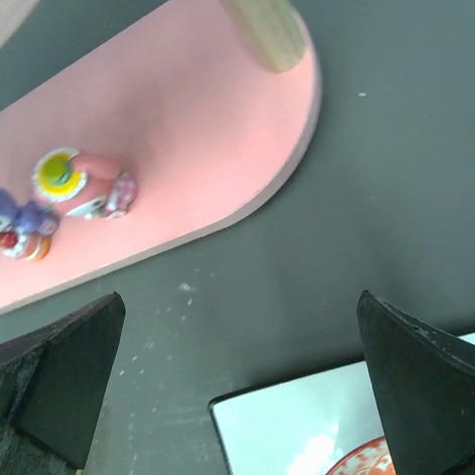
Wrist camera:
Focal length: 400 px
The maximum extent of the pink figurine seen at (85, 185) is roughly 6 centimeters.
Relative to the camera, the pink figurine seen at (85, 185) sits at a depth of 23 centimeters.
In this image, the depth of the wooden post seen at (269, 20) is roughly 20 centimeters.
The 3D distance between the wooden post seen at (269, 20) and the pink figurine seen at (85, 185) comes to 13 centimeters.
